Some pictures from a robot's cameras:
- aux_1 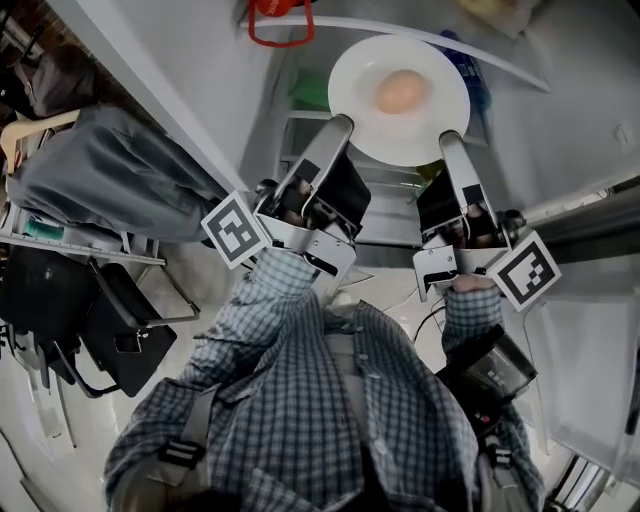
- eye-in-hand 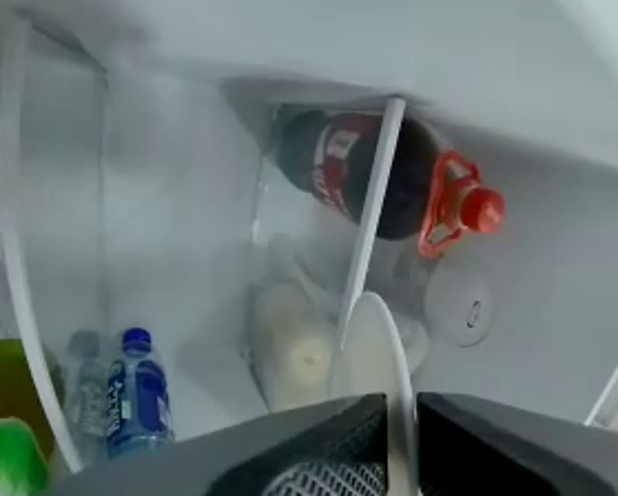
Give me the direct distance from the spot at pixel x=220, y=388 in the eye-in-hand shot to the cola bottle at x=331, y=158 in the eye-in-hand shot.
372 millimeters
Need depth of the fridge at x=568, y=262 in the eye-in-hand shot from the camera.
264 millimeters
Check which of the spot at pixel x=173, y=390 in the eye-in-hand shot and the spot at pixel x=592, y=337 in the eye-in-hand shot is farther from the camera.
the spot at pixel x=173, y=390 in the eye-in-hand shot
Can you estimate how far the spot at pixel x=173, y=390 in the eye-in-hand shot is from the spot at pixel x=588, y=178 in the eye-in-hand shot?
571 millimeters
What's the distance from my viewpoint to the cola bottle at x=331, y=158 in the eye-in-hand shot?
277 millimeters
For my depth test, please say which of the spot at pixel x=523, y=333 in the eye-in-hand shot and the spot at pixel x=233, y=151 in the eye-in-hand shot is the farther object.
the spot at pixel x=233, y=151 in the eye-in-hand shot
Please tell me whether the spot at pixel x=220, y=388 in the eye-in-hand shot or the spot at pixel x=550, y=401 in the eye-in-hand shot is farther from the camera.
the spot at pixel x=220, y=388 in the eye-in-hand shot
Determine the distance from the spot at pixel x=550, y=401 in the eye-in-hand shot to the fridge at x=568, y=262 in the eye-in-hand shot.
157 millimeters
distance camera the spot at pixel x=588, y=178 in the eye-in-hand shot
240 millimeters
